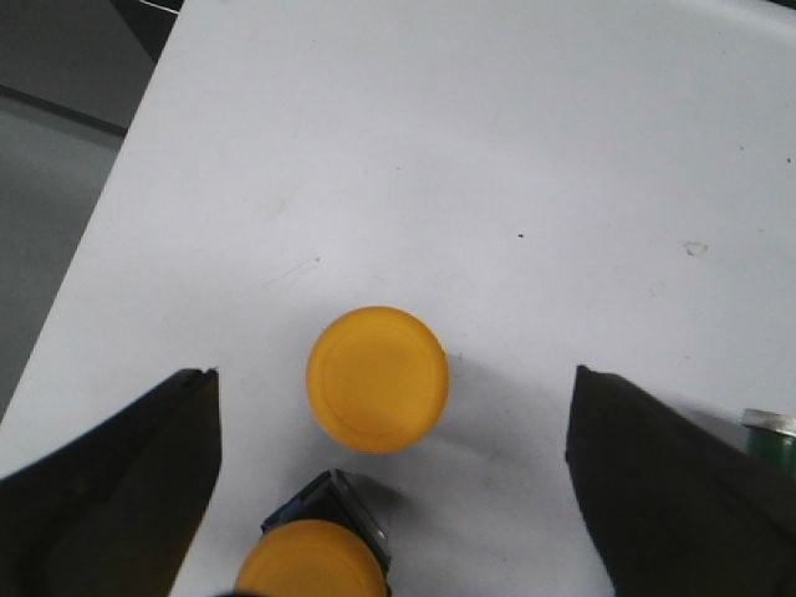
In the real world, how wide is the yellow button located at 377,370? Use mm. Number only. 38
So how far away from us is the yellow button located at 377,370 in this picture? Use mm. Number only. 163
